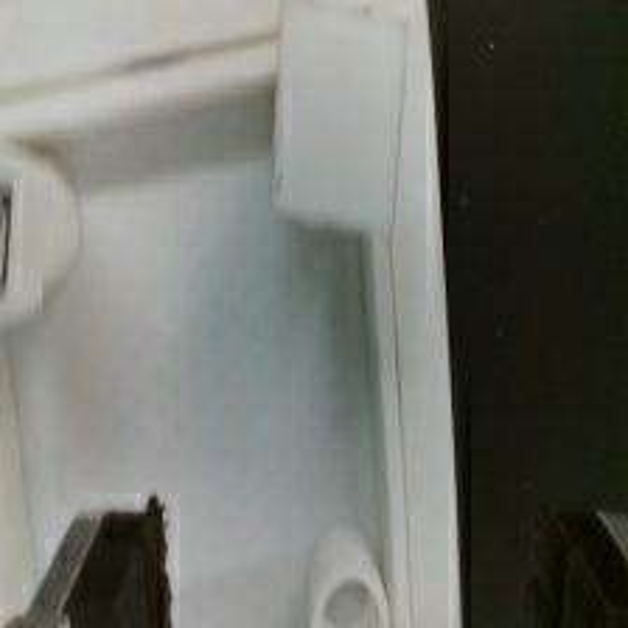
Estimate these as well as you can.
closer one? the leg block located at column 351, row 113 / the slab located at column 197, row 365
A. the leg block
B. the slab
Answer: A
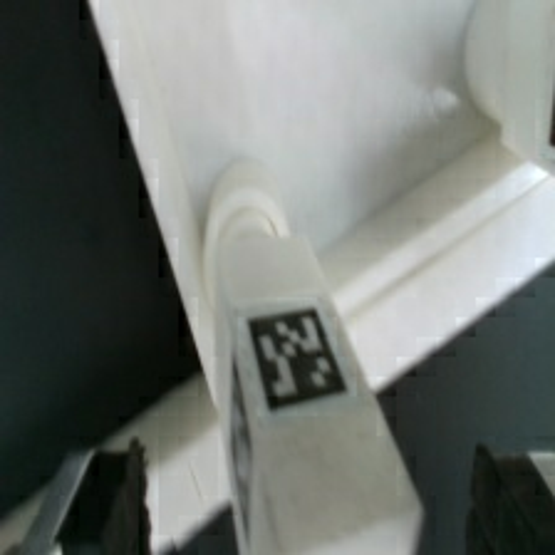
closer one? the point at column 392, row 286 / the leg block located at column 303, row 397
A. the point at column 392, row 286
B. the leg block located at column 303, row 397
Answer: B
